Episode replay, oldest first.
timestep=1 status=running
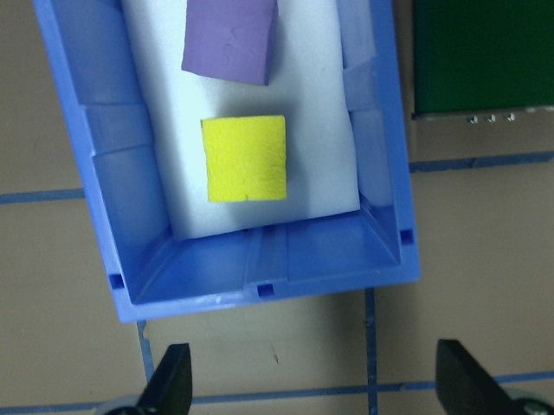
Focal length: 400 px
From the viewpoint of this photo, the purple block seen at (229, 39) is 30cm away.
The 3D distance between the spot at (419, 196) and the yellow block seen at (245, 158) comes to 19cm.
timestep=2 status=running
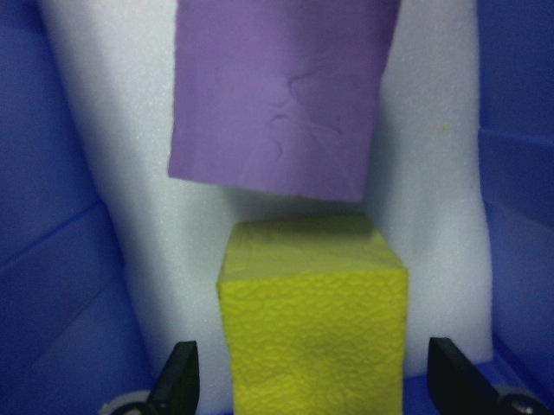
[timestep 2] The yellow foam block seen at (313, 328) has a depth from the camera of 14cm.
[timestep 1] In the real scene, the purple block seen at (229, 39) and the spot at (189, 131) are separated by 9cm, point to point.
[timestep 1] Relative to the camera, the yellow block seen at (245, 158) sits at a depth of 31cm.
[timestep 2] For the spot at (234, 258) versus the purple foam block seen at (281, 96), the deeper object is the spot at (234, 258).
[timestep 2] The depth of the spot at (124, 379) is 19cm.
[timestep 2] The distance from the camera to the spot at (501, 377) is 20cm.
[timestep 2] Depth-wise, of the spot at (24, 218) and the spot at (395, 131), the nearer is the spot at (24, 218).
